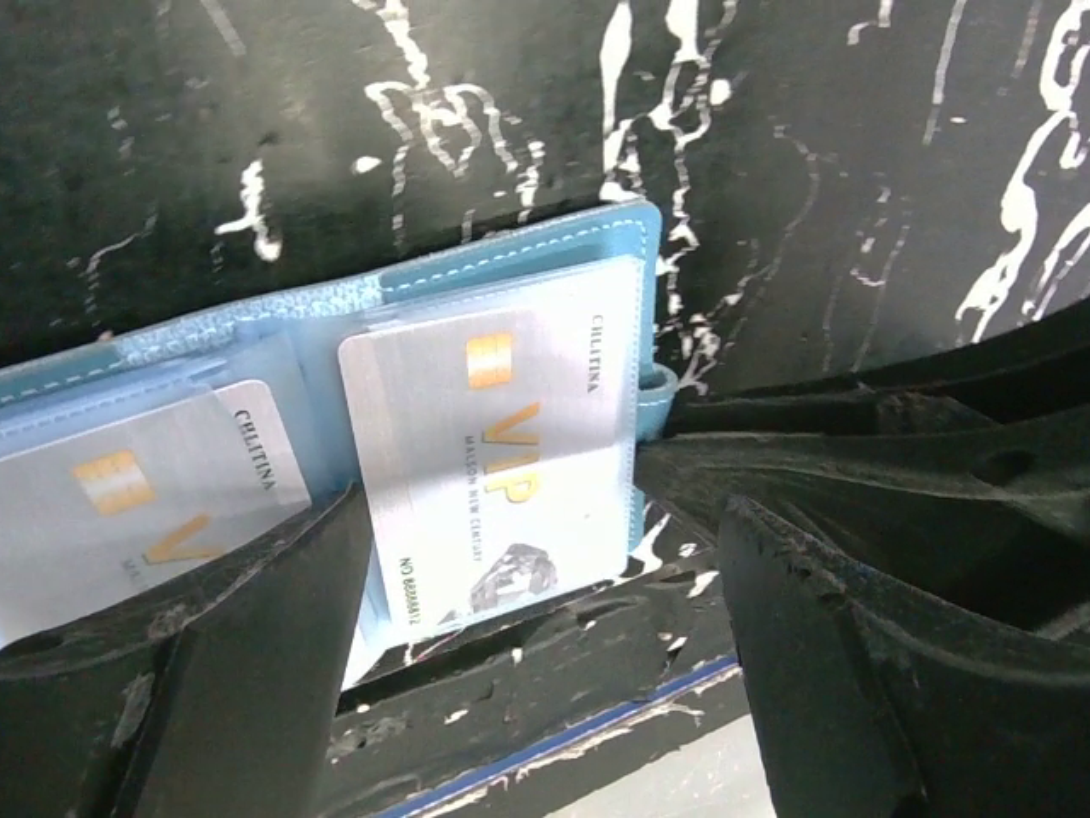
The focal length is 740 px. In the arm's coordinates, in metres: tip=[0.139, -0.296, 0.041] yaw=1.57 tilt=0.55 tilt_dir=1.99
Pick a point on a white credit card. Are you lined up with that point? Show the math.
White credit card: at (68, 524)
Where the gripper would land: (508, 465)
Offset right in the picture ≈ -0.079 m
Offset up in the picture ≈ 0.017 m (as if seen from straight overhead; perspective puts the point's pixel below the landing spot)
Picture right, in the arm's axes = (cos(yaw), sin(yaw)) = (cos(1.57), sin(1.57)) = (0.001, 1.000)
Picture up, in the arm's axes = (-sin(yaw), cos(yaw)) = (-1.000, 0.001)
Move = offset right × picture right + offset up × picture up = -0.079 × (0.001, 1.000) + 0.017 × (-1.000, 0.001) = (-0.017, -0.079) m
Target = tip + move = (0.139, -0.296) + (-0.017, -0.079) = (0.122, -0.375) m
Length of the move = √((-0.017)² + (-0.079)²) = 0.081 m
Lined up (within 0.02 m)? 0.081 ≥ 0.02, so no
